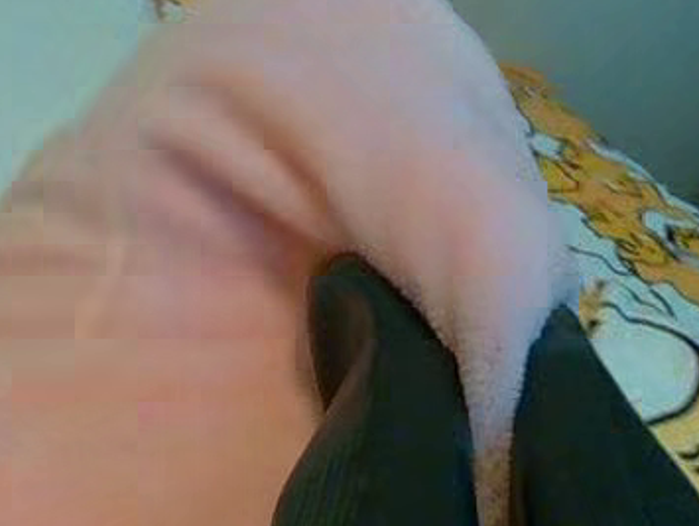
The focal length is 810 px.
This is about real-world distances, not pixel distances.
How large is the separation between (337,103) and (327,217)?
0.02 metres

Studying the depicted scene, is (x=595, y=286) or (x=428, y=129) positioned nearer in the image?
(x=428, y=129)

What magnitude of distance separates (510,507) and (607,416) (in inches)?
0.43

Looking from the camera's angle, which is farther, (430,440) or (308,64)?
(308,64)

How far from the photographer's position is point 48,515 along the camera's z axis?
90mm

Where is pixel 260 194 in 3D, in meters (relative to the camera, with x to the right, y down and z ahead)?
(-0.013, -0.010, 0.117)

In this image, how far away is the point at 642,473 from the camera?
6.4 centimetres

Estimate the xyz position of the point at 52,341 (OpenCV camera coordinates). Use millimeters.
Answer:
(-42, 11, 118)

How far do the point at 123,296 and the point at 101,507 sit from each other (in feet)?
0.12

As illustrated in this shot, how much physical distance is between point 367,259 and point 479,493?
0.04 m

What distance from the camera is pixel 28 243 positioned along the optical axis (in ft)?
0.44

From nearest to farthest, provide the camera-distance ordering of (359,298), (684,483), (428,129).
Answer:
(684,483) < (359,298) < (428,129)

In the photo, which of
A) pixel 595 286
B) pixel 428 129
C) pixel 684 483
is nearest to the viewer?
pixel 684 483

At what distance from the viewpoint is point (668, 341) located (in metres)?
0.51

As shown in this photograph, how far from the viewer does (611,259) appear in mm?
796

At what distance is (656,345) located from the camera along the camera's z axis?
0.51 meters

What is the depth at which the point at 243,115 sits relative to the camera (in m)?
0.12

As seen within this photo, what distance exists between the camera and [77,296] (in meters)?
0.12

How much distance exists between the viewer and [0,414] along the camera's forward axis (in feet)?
0.35

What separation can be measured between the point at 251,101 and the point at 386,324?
0.06m

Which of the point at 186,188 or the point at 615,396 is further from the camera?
the point at 186,188

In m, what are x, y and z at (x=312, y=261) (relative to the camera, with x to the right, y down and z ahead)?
(-0.005, 0.000, 0.111)

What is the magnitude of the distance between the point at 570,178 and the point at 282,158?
914mm
